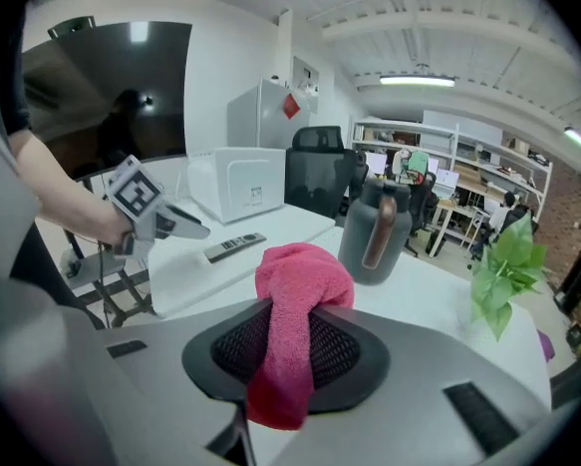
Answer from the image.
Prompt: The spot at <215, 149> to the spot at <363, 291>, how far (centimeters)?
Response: 53.7 cm

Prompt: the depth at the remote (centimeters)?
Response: 36.8 cm

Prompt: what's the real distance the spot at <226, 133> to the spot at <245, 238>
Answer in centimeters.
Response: 129.2 cm

